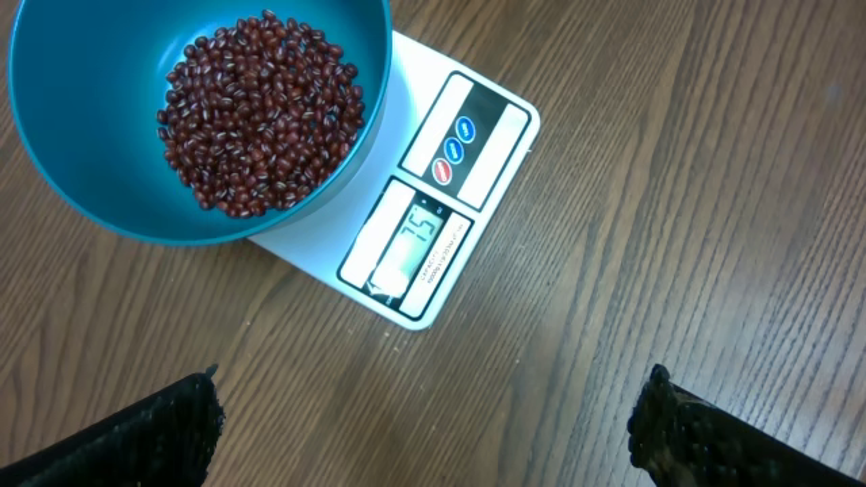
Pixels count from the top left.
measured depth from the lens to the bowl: 8.5 in
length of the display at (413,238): 2.2 in
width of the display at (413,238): 0.8 in
